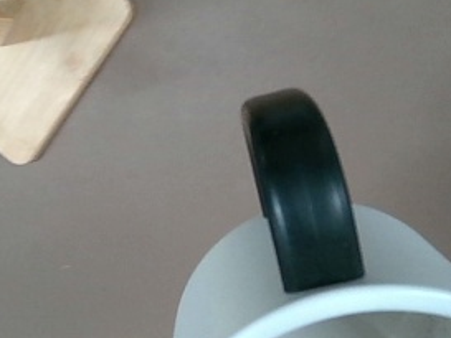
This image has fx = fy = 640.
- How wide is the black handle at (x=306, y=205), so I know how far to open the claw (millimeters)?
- About 16 millimeters.
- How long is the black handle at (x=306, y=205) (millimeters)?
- About 39 millimeters.
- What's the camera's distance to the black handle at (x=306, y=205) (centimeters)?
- About 11.6 centimeters.
